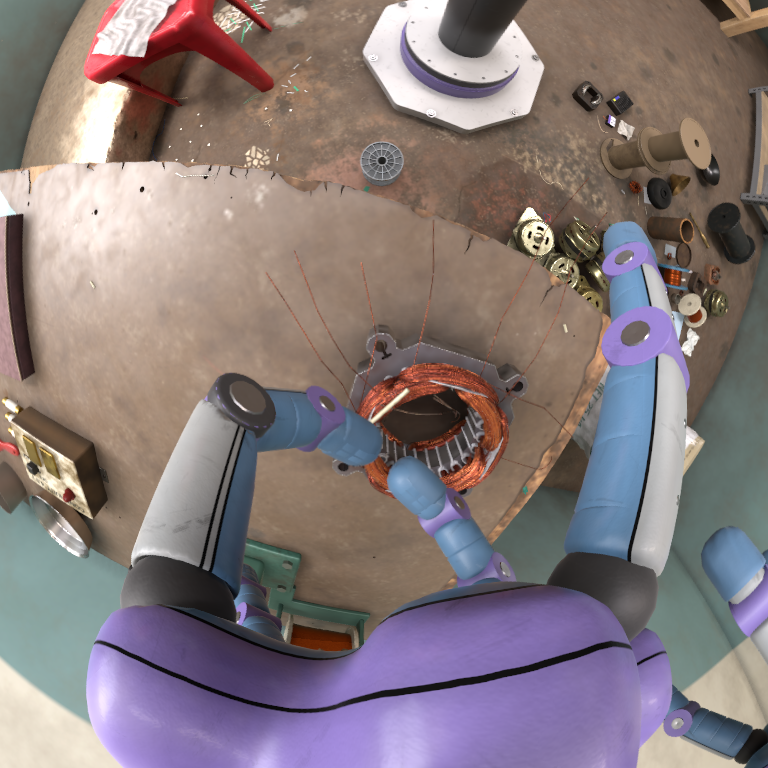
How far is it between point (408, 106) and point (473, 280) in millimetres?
795

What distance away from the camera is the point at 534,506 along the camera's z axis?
1.127 meters

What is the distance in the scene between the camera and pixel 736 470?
84.8 centimetres

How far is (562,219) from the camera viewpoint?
834 mm

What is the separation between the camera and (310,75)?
0.642 meters

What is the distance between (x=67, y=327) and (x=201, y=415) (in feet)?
1.100

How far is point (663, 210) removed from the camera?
784mm

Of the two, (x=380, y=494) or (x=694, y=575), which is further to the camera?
(x=694, y=575)

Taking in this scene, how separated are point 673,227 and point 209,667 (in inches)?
50.77

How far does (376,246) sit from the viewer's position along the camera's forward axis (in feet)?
0.728

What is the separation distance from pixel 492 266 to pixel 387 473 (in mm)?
171

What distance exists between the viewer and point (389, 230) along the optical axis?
217mm

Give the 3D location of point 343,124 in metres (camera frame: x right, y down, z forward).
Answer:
(-0.113, -0.727, 0.721)

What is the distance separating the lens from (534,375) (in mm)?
267

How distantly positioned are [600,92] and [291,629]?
1.538 m

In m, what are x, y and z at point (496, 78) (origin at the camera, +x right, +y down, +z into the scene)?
(0.287, -0.779, 0.550)

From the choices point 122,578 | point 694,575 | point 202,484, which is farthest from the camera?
point 694,575

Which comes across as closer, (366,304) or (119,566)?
(366,304)

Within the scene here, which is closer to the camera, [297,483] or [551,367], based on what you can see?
[551,367]

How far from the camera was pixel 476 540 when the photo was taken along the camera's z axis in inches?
5.51

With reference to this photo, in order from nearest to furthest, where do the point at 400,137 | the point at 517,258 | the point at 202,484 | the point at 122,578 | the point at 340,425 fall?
1. the point at 202,484
2. the point at 340,425
3. the point at 517,258
4. the point at 122,578
5. the point at 400,137

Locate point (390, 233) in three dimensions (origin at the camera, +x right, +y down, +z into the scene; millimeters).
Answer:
(5, -107, 218)

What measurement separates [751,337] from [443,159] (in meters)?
1.684
